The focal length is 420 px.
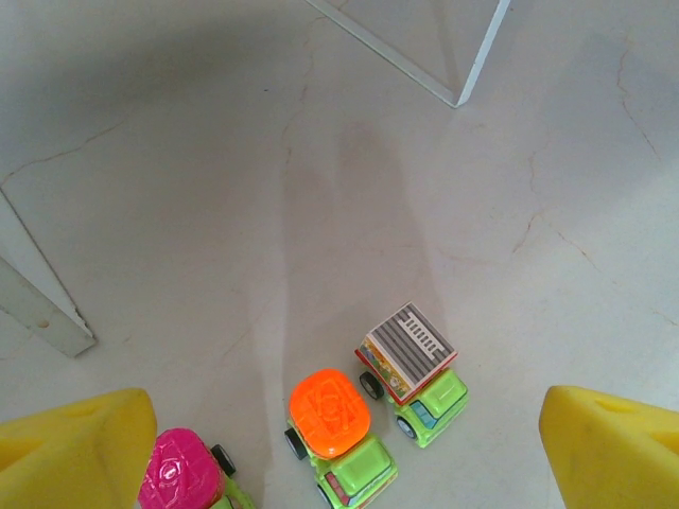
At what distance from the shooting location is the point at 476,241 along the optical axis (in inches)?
9.56

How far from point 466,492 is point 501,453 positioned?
2.4 centimetres

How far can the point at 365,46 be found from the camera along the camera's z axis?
337mm

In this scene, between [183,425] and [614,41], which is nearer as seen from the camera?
[183,425]

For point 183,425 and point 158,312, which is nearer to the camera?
point 183,425

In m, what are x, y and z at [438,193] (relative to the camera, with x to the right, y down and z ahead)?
(0.061, -0.038, 0.260)

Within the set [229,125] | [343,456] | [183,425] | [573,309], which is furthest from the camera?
[229,125]

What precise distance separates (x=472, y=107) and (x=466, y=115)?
0.011 m

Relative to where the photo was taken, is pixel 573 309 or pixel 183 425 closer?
pixel 183 425

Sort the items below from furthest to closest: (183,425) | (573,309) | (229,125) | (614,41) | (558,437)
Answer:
(614,41)
(229,125)
(573,309)
(183,425)
(558,437)

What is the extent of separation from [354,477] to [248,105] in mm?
237

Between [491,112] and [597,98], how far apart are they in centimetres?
10.0

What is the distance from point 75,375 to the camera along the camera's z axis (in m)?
0.181

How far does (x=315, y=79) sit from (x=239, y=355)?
0.212m

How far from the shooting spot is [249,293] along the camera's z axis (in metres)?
0.211

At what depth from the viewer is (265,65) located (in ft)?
1.016

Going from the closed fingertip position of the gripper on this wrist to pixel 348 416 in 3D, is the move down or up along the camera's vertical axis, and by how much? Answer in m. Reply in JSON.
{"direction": "down", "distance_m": 0.024}

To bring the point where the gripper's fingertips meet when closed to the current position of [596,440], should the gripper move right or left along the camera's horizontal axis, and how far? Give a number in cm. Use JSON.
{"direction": "right", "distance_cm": 4.5}

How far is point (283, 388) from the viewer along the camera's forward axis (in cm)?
18.7

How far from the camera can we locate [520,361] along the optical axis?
20.6 centimetres

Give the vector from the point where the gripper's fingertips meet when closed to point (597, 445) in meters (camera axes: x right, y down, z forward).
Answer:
(0.045, 0.000, -0.019)

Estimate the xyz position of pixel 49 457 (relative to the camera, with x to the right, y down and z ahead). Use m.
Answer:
(-0.045, 0.031, 0.064)

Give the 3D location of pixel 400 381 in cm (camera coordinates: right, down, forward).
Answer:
(2.3, 4.9, 16.1)

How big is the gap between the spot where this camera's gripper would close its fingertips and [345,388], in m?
0.064

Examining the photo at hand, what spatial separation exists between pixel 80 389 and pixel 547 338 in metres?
0.223

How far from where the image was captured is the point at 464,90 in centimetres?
29.2

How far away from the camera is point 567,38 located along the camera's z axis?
1.236ft
